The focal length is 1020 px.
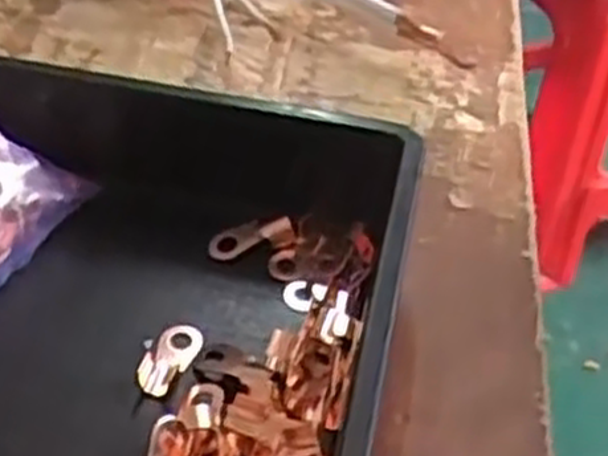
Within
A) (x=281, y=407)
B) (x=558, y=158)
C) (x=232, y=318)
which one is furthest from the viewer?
(x=558, y=158)

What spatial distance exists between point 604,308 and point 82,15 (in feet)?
3.025

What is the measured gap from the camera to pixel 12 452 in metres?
0.425

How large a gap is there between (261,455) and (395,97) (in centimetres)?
27.9

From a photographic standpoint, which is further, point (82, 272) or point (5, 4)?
point (5, 4)

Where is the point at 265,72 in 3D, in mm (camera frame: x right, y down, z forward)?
(-24, -95, 621)

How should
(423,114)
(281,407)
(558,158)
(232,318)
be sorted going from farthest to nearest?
(558,158)
(423,114)
(232,318)
(281,407)

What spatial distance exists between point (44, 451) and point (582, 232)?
41.41 inches

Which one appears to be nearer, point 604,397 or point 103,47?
point 103,47

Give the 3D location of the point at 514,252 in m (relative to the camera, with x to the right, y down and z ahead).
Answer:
(0.107, 0.012, 0.521)

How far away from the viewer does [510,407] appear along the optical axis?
451 mm

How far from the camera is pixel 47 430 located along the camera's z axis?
1.412ft

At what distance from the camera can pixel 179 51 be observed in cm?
63.7

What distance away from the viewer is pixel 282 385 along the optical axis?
426mm

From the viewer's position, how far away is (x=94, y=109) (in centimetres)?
51.5

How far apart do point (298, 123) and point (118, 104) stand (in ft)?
0.305

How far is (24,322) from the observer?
18.46 inches

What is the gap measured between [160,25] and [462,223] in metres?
0.255

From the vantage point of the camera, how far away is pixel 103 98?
50.6 cm

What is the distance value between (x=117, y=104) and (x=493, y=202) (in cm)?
20.3

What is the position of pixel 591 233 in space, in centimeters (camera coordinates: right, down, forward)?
(38.1, 0.7, 136.6)

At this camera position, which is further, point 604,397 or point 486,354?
point 604,397

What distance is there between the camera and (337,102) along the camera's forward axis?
2.003 feet
